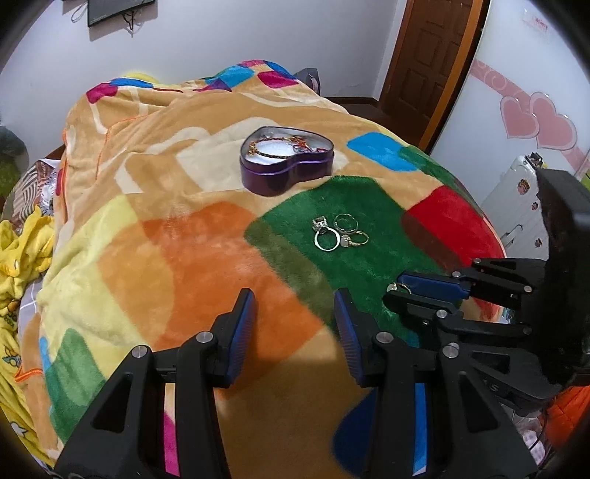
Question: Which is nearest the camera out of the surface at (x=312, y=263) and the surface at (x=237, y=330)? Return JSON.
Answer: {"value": "surface at (x=237, y=330)"}

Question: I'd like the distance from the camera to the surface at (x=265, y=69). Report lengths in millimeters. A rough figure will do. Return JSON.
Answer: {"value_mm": 612}

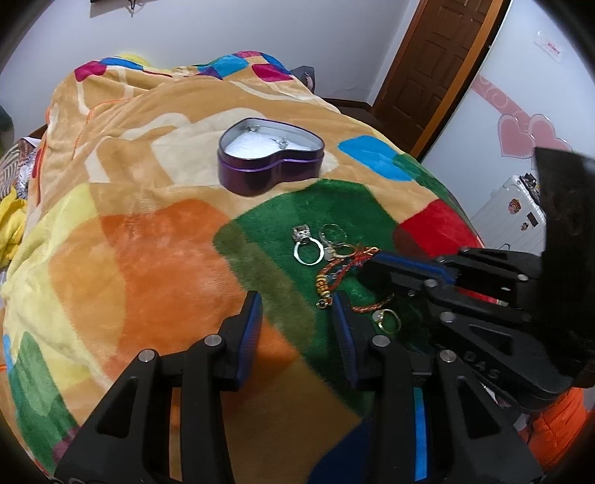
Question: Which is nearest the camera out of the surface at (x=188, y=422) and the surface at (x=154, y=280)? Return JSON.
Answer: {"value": "surface at (x=188, y=422)"}

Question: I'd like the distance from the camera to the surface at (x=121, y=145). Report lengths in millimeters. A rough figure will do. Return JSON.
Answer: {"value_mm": 180}

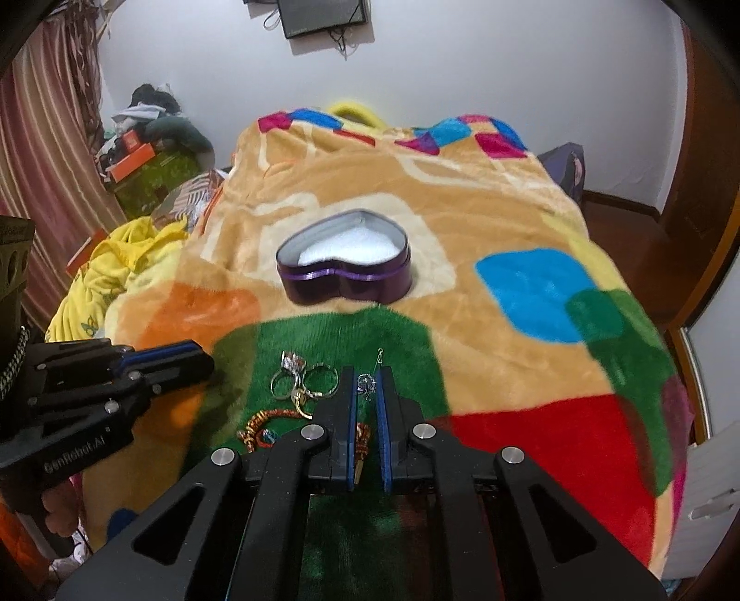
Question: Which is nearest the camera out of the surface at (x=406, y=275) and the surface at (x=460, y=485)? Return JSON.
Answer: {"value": "surface at (x=460, y=485)"}

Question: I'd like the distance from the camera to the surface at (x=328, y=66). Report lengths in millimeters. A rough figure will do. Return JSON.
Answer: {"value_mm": 1035}

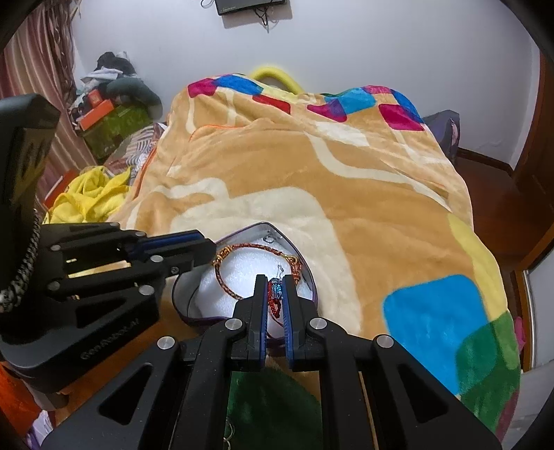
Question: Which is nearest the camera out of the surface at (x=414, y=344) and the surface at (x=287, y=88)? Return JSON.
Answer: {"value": "surface at (x=414, y=344)"}

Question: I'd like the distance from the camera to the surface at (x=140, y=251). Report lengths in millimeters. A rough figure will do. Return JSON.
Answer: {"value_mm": 114}

